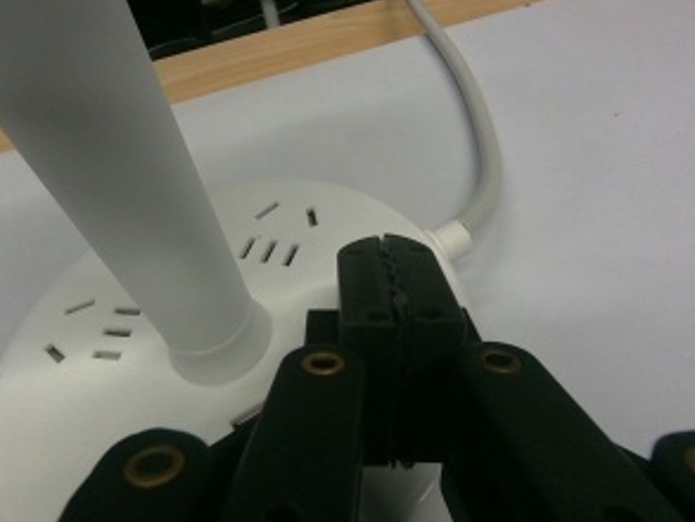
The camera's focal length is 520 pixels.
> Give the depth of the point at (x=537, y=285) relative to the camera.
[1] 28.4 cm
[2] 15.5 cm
[2] 15.5 cm
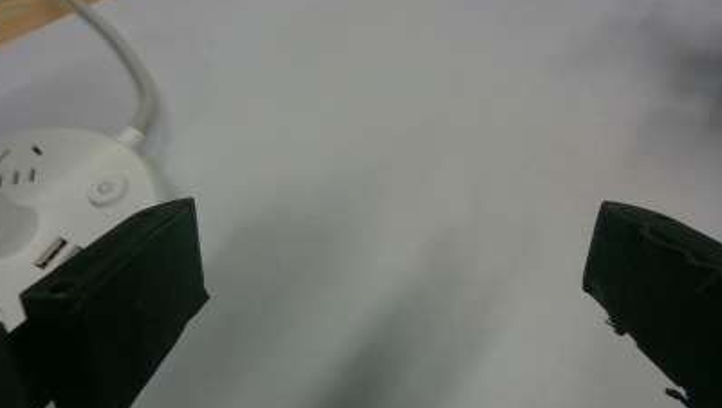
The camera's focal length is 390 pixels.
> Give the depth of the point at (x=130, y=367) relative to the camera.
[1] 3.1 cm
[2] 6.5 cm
[2] 6.5 cm
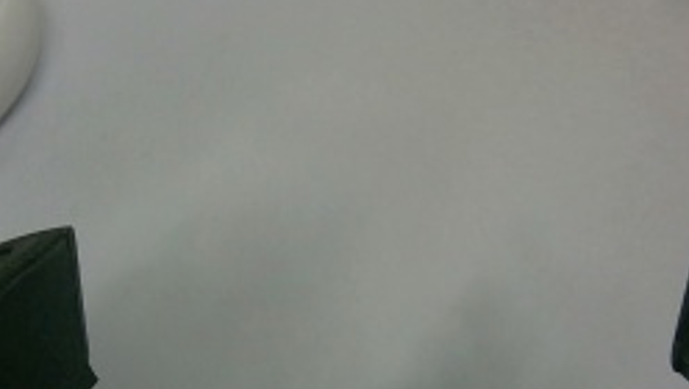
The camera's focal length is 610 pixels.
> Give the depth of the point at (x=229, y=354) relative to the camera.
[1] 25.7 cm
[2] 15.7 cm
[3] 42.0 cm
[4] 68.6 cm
[2] 15.7 cm
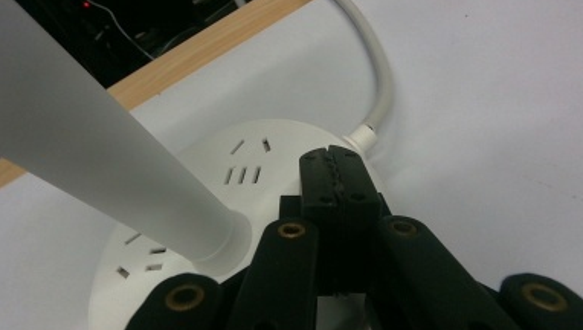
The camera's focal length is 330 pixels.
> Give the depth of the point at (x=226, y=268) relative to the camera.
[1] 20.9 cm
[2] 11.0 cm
[2] 11.0 cm
